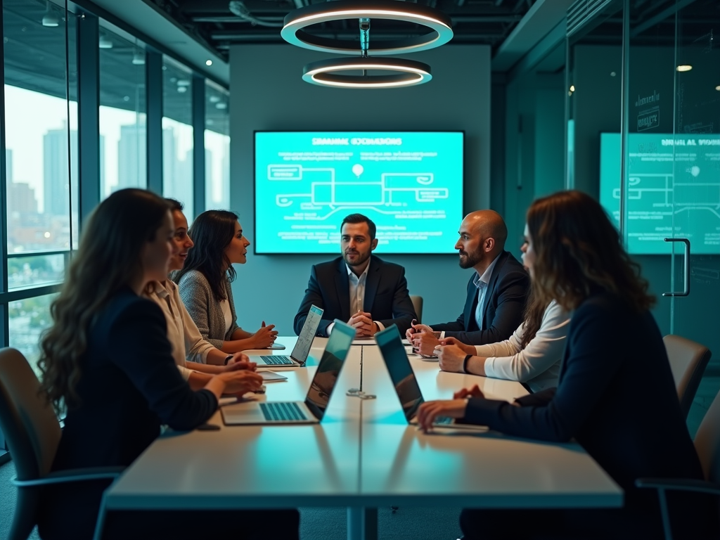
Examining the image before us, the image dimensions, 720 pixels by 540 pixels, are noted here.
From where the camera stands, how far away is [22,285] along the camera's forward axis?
4.86 metres

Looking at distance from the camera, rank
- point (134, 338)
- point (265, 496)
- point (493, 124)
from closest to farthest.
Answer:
1. point (265, 496)
2. point (134, 338)
3. point (493, 124)

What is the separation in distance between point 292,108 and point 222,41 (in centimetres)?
110

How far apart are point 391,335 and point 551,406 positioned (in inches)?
21.7

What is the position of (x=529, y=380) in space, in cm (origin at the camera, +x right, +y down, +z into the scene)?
(67, 44, 296)

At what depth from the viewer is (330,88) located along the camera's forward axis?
754 centimetres

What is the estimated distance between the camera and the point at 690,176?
12.9 ft

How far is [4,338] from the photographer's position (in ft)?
15.0

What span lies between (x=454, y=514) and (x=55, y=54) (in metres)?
4.16

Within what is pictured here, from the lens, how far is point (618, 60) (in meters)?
5.08

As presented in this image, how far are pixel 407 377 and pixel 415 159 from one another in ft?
17.2

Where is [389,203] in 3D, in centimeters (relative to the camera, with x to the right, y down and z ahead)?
(30, -66, 743)

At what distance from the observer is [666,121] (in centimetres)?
423

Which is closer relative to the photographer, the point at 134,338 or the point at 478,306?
the point at 134,338

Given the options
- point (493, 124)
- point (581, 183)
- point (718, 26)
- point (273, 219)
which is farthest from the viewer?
point (493, 124)

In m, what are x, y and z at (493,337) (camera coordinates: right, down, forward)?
(0.67, 0.34, 3.78)

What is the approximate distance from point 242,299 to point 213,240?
3.78m

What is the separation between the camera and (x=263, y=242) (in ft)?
24.4

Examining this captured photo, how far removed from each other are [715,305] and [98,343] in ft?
9.83

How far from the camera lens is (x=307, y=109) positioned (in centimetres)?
752

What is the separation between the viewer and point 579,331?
200 centimetres

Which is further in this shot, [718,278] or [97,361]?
[718,278]

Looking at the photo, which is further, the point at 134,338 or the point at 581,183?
the point at 581,183
